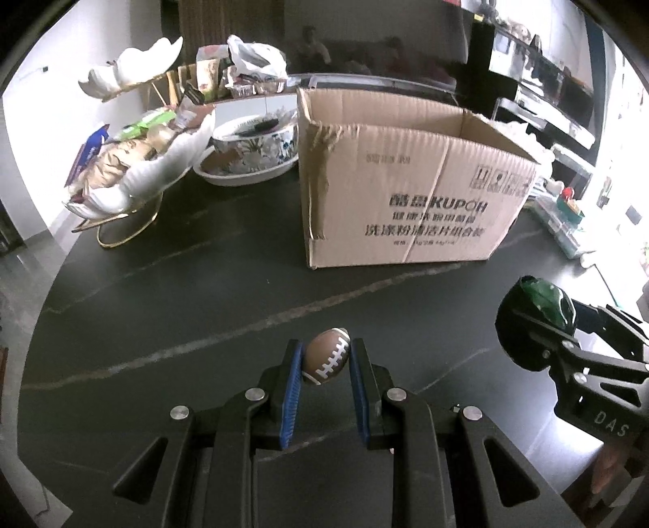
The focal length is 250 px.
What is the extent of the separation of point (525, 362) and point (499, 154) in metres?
0.16

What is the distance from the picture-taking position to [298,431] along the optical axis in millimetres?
166

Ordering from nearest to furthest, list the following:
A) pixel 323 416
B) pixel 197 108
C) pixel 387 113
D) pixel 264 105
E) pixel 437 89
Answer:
pixel 323 416 < pixel 387 113 < pixel 197 108 < pixel 264 105 < pixel 437 89

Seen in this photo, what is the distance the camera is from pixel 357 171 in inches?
6.56

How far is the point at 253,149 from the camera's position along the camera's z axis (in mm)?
331

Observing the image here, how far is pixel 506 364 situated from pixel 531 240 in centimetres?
25.2

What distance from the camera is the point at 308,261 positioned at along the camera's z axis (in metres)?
0.25

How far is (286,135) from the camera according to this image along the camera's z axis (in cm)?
34.3

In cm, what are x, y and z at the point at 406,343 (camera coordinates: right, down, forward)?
(7.3, 5.5, 21.3)

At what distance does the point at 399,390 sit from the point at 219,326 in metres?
0.19

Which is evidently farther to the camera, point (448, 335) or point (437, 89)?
point (437, 89)

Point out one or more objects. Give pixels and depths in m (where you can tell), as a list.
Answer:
- patterned bowl (252, 150): 0.331 m
- pouch (546, 300)
- small brown toy football (327, 360): 0.106 m

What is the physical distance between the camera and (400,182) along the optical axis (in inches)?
6.96

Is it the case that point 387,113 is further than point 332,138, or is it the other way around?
point 387,113

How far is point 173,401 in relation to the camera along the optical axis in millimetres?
169

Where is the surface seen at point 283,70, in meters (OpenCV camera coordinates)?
(-0.227, -1.173, 1.002)

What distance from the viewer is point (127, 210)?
241mm

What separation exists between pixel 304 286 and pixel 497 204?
0.21 meters
